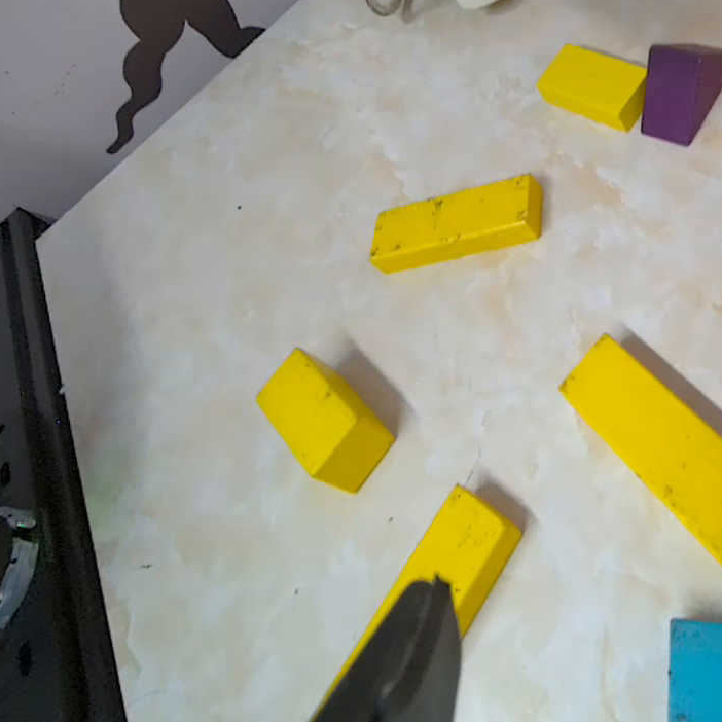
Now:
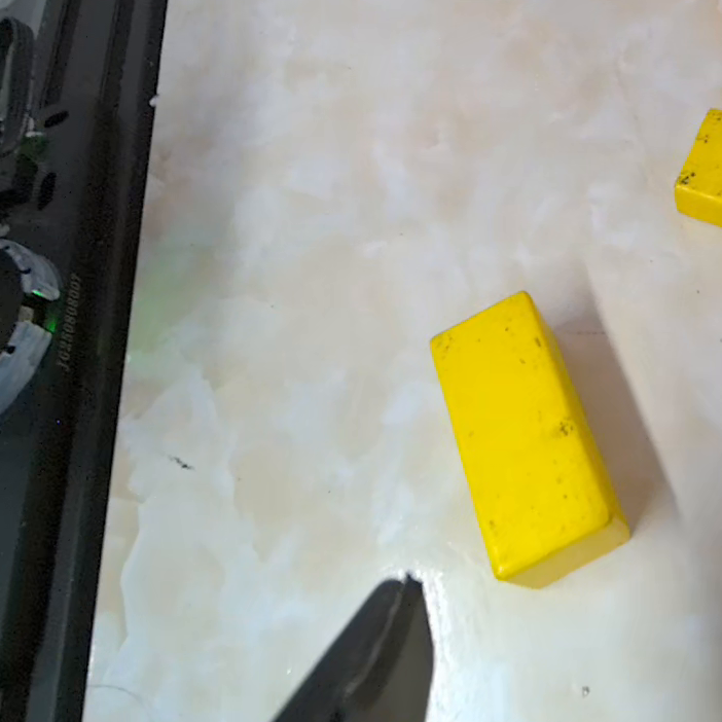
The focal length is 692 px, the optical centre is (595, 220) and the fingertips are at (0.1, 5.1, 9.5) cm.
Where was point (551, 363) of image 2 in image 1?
[317, 370]
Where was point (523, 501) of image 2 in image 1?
[313, 433]
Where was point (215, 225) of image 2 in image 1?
[125, 433]
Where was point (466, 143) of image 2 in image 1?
[264, 304]
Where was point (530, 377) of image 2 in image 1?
[307, 382]
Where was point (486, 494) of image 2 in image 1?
[296, 442]
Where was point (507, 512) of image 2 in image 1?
[306, 442]
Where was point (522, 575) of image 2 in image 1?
[328, 471]
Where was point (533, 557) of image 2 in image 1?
[326, 455]
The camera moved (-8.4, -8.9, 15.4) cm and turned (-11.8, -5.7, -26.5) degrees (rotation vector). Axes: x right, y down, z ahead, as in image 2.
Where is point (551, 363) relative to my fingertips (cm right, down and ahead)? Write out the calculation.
Same point in image 1: (317, 370)
Lens distortion: small
With the camera's turn undone = (317, 370) rotated by (11.8, 5.7, 26.5) degrees = (389, 109)
Disparity in y = 109 - 363 = -254 px
Pixels from centre = 109 - 220 = -111 px
Depth = (focal length * move down - pixels from centre * move ahead) / disparity = (692 * (-8.9) - (-111) * 15.4) / (-254) = (-6158.8 - (-1709.4)) / (-254) = -4449.4 / (-254) = 17.5 cm
Right of the camera ~ -1.1 cm
Down from the camera ~ 3.4 cm
From the fingertips = (right, down, depth) - fingertips = (-1.1, 3.4, 17.5) - (0.1, 5.1, 9.5) = (-1.2, -1.7, 8.0) cm
Between the fingers? no
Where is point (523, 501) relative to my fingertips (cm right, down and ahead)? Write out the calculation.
Same point in image 1: (313, 433)
Lens distortion: small
With the camera's turn undone = (313, 433) rotated by (11.8, 5.7, 26.5) degrees = (364, 162)
Disparity in y = 162 - 501 = -339 px
Pixels from centre = 162 - 220 = -58 px
Depth = (focal length * move down - pixels from centre * move ahead) / disparity = (692 * (-8.9) - (-58) * 15.4) / (-339) = (-6158.8 - (-893.2)) / (-339) = -5265.6 / (-339) = 15.5 cm
Right of the camera ~ -1.6 cm
Down from the camera ~ 5.9 cm
From the fingertips = (right, down, depth) - fingertips = (-1.6, 5.9, 15.5) - (0.1, 5.1, 9.5) = (-1.7, 0.8, 6.0) cm
Between the fingers? no
